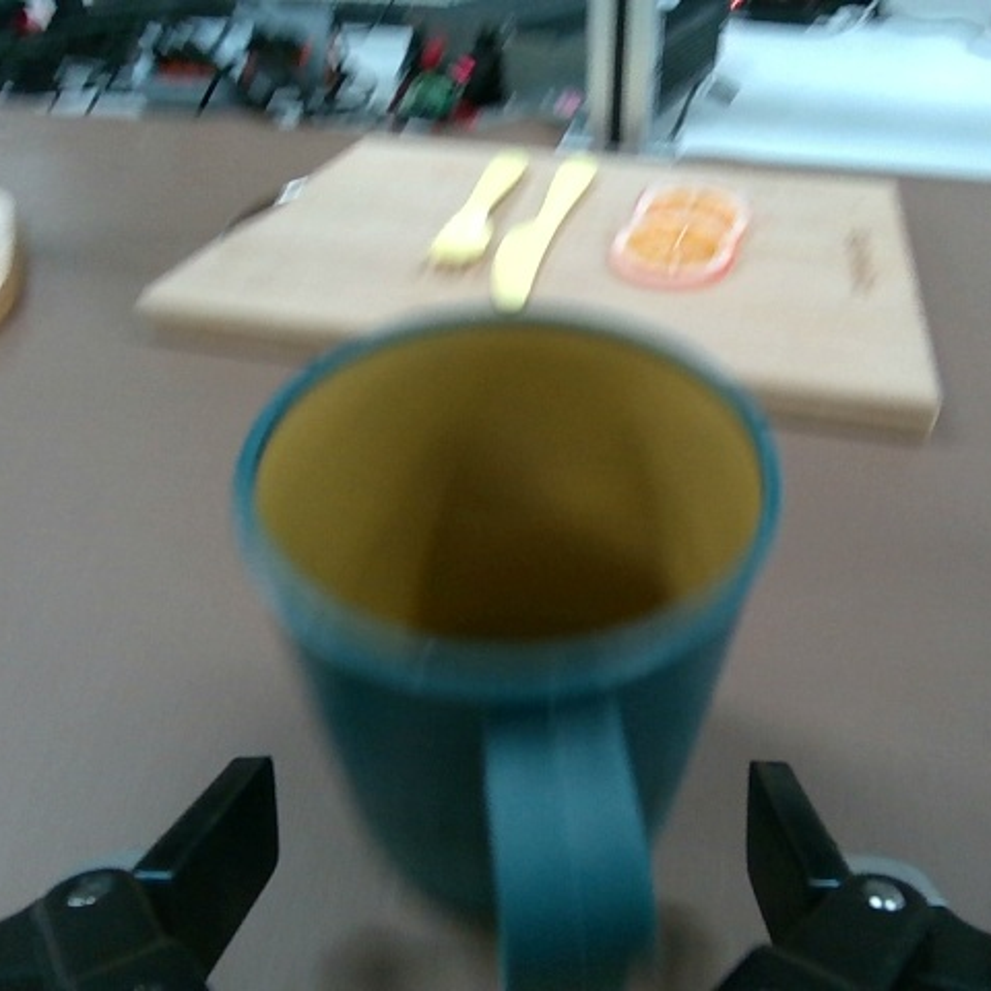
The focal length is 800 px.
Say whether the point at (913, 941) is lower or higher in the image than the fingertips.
In the image, the point at (913, 941) appears lower than the fingertips.

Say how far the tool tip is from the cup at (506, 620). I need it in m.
Distance is 0.049 m.

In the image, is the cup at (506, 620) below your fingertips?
No.

